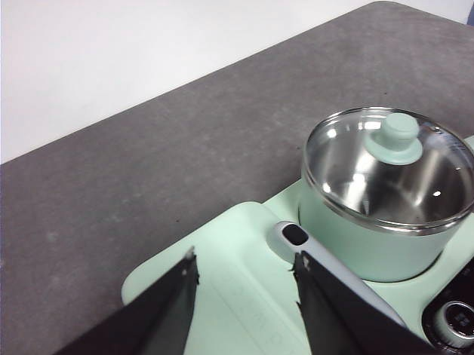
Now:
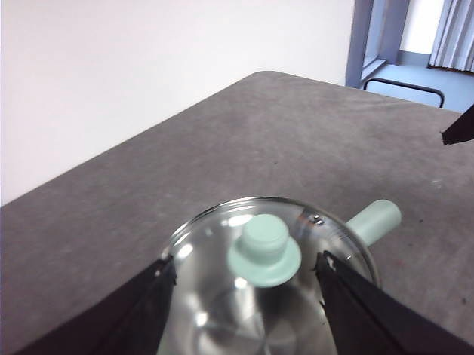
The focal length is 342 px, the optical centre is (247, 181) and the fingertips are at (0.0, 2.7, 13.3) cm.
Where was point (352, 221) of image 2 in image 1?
[467, 139]
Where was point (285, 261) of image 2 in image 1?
[409, 151]
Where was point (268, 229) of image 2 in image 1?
[404, 122]
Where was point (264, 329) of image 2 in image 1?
[369, 212]
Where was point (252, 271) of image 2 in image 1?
[383, 152]
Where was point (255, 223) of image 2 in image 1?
[393, 117]
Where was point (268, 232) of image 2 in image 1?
[403, 124]
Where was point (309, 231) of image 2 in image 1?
[427, 139]
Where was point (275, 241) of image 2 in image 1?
[409, 131]
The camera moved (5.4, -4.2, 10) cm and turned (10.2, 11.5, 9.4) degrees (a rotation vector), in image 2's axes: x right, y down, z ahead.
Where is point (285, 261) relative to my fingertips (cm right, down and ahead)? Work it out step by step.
Same point in image 1: (409, 151)
Lens distortion: small
Without the rotation = (409, 151) rotated by (-10.2, -11.5, -9.4) degrees = (329, 193)
Parallax in y = 193 − 261 = -68 px
Pixels from centre = 193 − 181 = 12 px
Depth = (focal length × move down − pixels from centre × move ahead) / parallax = (342 × (-4.2) − 12 × 10) / (-68) = (-1436.4 − 120) / (-68) = -1556.4 / (-68) = 22.9 cm
Right of the camera = (x − centre x) × depth / focal length = (285 − 247) × 22.9 / 342 = 2.5 cm
Down from the camera = (y − centre y) × depth / focal length = (261 − 181) × 22.9 / 342 = 5.4 cm
From the fingertips = (right, down, depth) − fingertips = (2.5, 5.4, 22.9) − (0.0, 2.7, 13.3) = (2.5, 2.7, 9.6) cm
If I closed now, would that point be between the fingertips? no
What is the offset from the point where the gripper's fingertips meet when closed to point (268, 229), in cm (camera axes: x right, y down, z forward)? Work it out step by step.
Same point in image 1: (404, 122)
Lens distortion: small
Without the rotation = (404, 122) rotated by (-10.2, -11.5, -9.4) degrees = (319, 168)
Parallax in y = 168 − 229 = -61 px
Pixels from centre = 168 − 181 = -13 px
Depth = (focal length × move down − pixels from centre × move ahead) / parallax = (342 × (-4.2) − (-13) × 10) / (-61) = (-1436.4 − (-130)) / (-61) = -1306.4 / (-61) = 21.4 cm
Right of the camera = (x − centre x) × depth / focal length = (268 − 247) × 21.4 / 342 = 1.3 cm
Down from the camera = (y − centre y) × depth / focal length = (229 − 181) × 21.4 / 342 = 3.0 cm
From the fingertips = (right, down, depth) − fingertips = (1.3, 3.0, 21.4) − (0.0, 2.7, 13.3) = (1.3, 0.3, 8.1) cm
If I closed now, would that point be between the fingertips? no
